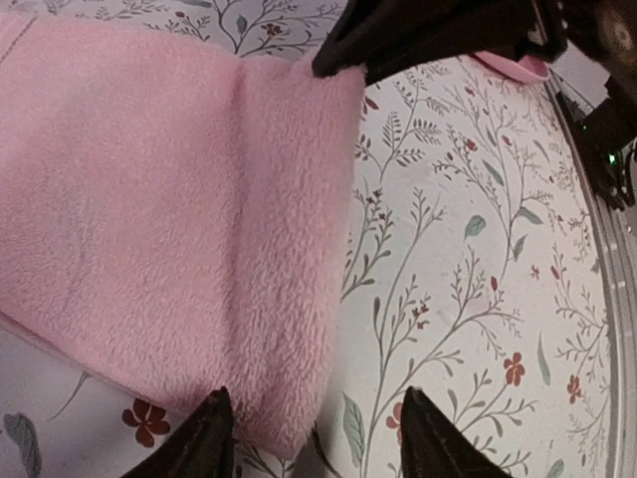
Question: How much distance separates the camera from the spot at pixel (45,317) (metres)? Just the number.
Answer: 0.088

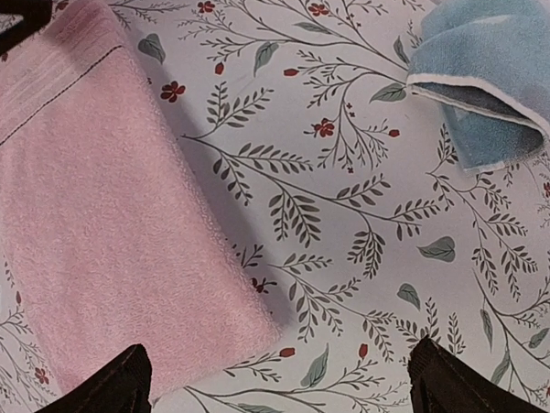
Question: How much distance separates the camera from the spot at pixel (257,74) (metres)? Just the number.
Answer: 0.204

